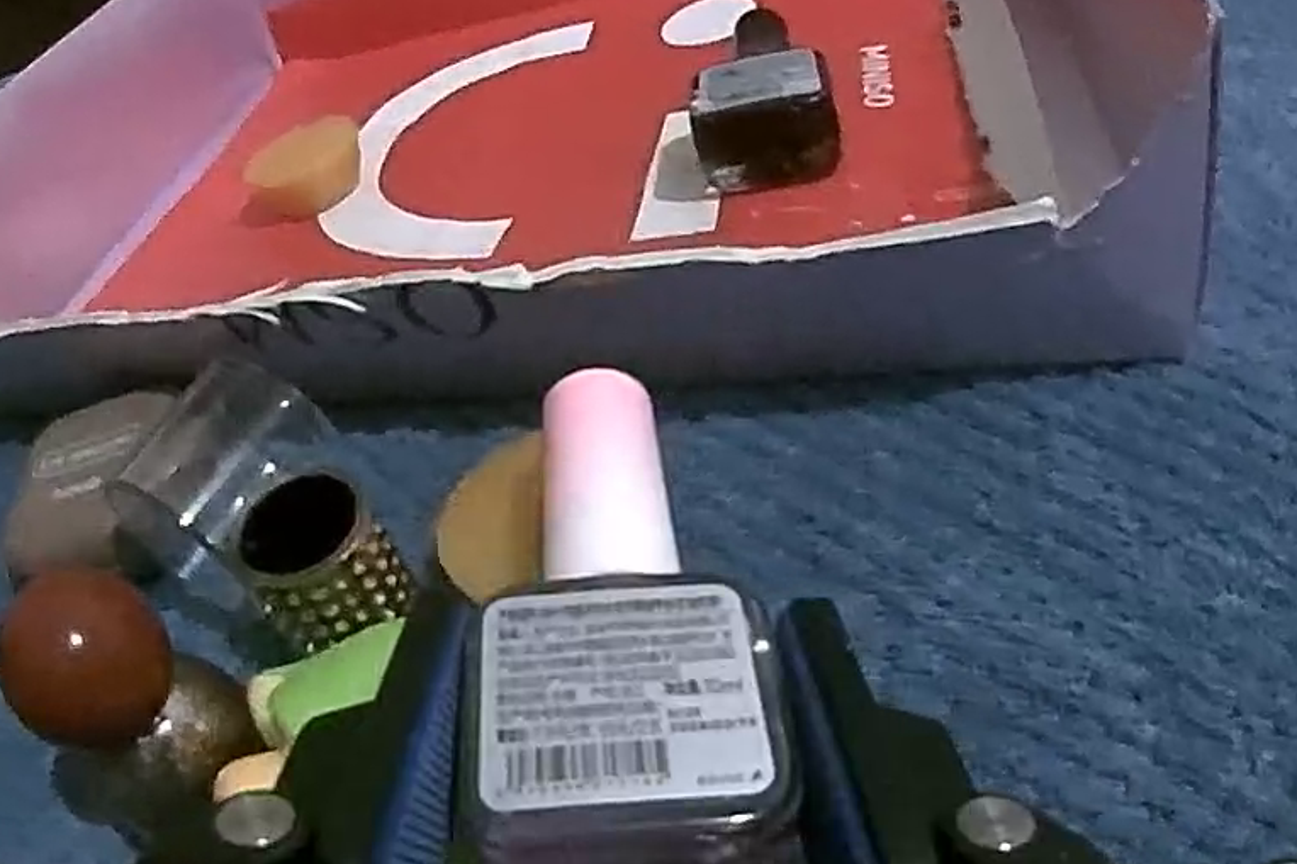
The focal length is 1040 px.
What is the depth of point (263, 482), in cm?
17.0
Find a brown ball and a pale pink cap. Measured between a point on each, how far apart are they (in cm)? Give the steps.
Brown ball: at (84, 659), depth ≈ 12.3 cm
Pale pink cap: at (601, 460), depth ≈ 13.7 cm
Difference in the image plane ≈ 7.5 cm
Depth difference = 13.7 - 12.3 = 1.4 cm
Straight-line distance = √(difference in the image plane² + depth difference²) = √(7.5² + 1.4²) = 7.6 cm
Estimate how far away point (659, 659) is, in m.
0.107
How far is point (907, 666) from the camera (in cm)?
14.6
